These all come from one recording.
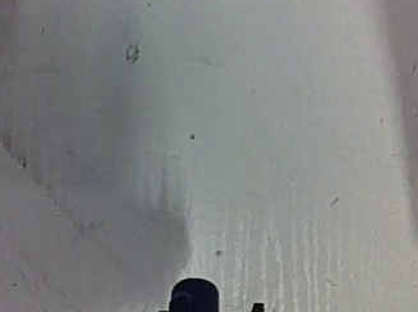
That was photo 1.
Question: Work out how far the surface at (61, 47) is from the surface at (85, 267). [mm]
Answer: 62 mm.

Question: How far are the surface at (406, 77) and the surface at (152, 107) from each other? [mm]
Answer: 100 mm.

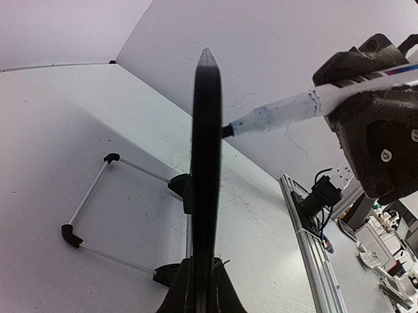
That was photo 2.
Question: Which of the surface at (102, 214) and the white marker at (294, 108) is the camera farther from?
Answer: The surface at (102, 214).

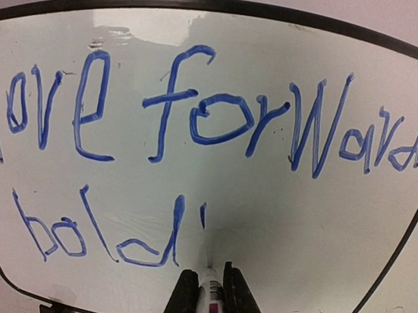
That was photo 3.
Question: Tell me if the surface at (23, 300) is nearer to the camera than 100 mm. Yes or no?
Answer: No.

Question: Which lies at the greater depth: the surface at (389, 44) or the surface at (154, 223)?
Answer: The surface at (154, 223).

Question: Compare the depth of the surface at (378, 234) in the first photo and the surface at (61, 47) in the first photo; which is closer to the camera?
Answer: The surface at (61, 47) in the first photo.

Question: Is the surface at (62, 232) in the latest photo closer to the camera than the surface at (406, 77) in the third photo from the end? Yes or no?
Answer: Yes.

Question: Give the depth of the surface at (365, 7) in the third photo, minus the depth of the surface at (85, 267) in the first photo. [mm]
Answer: -35 mm.

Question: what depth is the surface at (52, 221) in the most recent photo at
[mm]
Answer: 131 mm.

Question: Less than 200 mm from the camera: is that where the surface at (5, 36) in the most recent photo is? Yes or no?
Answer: Yes.

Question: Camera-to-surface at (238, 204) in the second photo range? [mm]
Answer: 443 mm.

